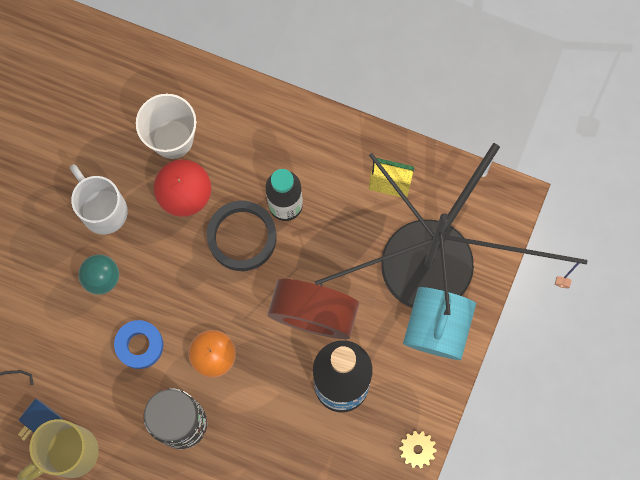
Need depth of the charger at (36, 417) from the camera. (in metres) Tell me briefly. Around 1.85 m.
For this image, determine the depth of pixel (422, 128). (in metres) Tell me briefly. Roughly 2.92 m.
The gear at (423, 444) is how far from the camera, in metres? Tell me briefly. I'd say 1.87 m.
